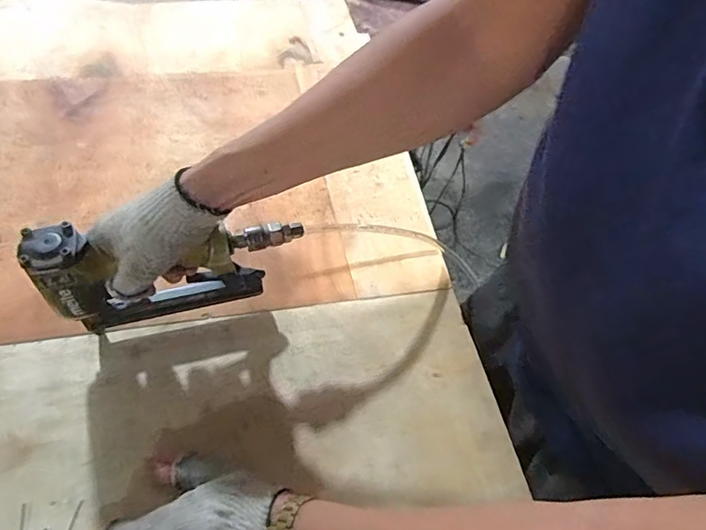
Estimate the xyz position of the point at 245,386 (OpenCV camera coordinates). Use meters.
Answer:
(-0.108, 0.120, 0.502)

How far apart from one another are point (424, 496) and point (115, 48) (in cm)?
78.7

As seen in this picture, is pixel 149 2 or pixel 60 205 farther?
pixel 149 2

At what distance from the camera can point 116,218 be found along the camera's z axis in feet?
1.367

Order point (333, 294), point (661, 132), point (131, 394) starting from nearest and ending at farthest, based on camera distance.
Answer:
point (661, 132) → point (131, 394) → point (333, 294)

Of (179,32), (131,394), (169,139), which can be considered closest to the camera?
(131,394)

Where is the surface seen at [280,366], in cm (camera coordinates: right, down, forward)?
(-7.4, 10.4, 51.8)

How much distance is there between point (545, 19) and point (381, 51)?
0.112 m

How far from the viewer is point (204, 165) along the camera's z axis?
392mm

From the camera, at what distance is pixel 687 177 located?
7.88 inches

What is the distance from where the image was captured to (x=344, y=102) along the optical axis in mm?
370

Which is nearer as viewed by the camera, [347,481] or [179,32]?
[347,481]

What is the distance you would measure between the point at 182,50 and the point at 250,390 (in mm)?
567

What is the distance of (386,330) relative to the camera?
0.557 meters

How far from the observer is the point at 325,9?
0.891m

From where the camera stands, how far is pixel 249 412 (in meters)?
0.486

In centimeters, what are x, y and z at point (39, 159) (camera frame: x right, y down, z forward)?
(-40.1, -13.5, 63.9)

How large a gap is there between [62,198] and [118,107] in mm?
183

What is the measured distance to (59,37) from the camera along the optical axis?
2.607 feet

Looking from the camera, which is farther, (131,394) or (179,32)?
(179,32)

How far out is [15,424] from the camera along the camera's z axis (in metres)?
0.452

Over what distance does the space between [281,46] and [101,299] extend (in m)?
0.544

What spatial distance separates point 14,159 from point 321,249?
412mm
